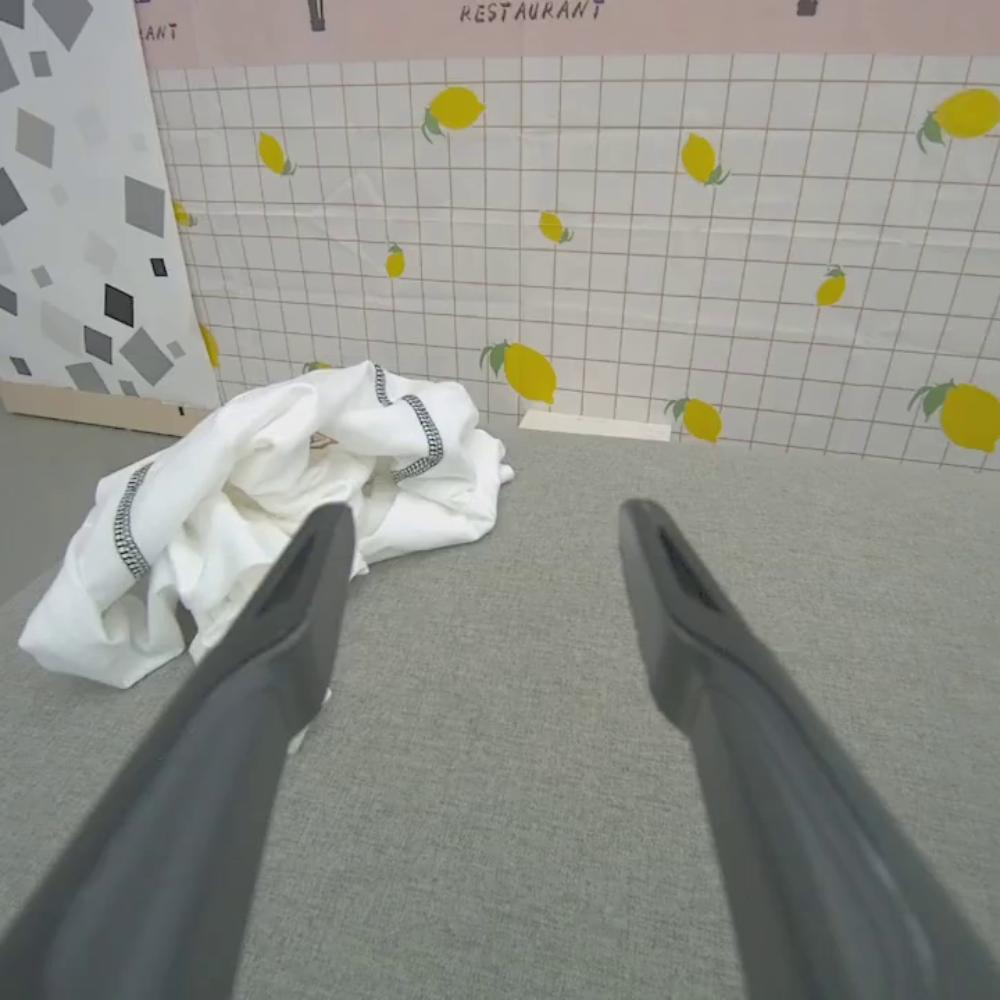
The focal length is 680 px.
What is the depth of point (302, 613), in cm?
8.6
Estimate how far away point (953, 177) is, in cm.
75.3
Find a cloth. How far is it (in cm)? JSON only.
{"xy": [203, 509], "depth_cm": 29.8}
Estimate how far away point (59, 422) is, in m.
1.449
